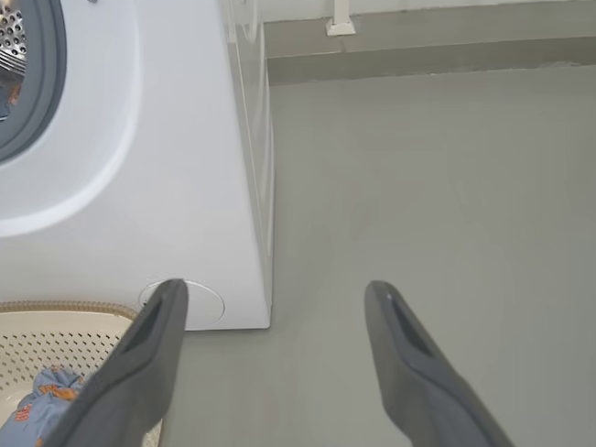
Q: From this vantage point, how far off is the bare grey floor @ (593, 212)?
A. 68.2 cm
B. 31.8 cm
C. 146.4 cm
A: A
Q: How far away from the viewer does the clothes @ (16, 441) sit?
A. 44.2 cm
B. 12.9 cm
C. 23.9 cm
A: A
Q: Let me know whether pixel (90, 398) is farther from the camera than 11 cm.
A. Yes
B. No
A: B
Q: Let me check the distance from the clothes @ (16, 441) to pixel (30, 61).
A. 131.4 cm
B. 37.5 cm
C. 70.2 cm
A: B
